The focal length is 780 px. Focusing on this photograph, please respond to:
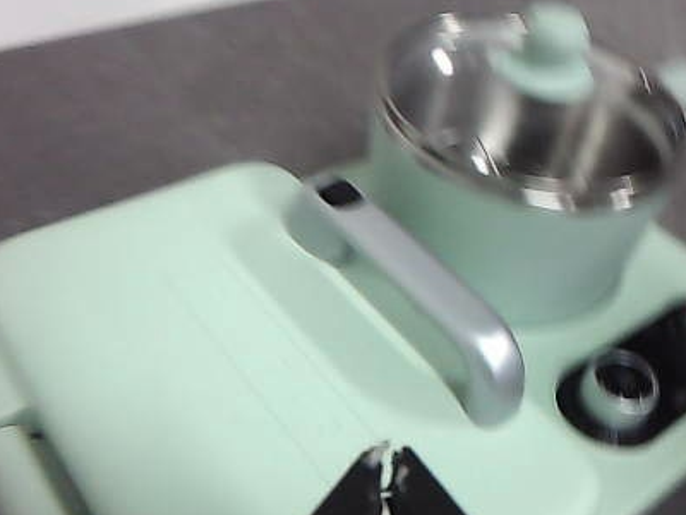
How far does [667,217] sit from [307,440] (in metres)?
0.381

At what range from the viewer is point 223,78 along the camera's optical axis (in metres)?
0.641

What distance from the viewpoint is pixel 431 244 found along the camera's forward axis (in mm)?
370

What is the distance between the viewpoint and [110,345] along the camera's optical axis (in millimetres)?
325

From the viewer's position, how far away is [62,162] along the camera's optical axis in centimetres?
54.5

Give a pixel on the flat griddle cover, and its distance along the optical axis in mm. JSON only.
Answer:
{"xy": [170, 373], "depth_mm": 318}

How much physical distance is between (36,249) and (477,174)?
0.661 feet

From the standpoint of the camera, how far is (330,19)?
2.402 ft

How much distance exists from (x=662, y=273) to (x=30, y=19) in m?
0.518

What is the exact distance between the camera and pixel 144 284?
0.353m

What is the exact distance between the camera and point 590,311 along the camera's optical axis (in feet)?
1.307

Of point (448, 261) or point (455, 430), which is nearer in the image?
point (455, 430)

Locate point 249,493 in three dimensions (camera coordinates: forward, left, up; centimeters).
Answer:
(28.1, 3.4, -8.5)

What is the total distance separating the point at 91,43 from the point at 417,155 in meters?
0.410

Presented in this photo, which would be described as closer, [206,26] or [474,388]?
[474,388]

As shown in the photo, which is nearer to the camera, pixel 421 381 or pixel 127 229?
pixel 421 381

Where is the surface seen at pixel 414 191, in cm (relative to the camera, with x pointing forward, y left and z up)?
(36.3, -3.3, 3.1)

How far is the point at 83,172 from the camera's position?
53.9 cm
